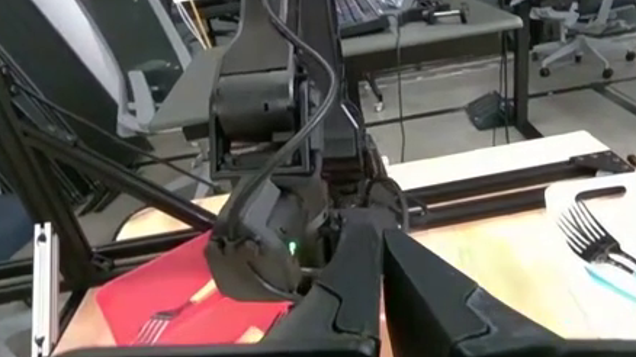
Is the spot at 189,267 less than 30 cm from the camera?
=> no
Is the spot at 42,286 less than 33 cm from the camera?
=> no
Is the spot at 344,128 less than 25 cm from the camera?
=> no
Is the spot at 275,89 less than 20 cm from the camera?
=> no
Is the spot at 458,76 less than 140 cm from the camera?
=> no
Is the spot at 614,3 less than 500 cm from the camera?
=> yes
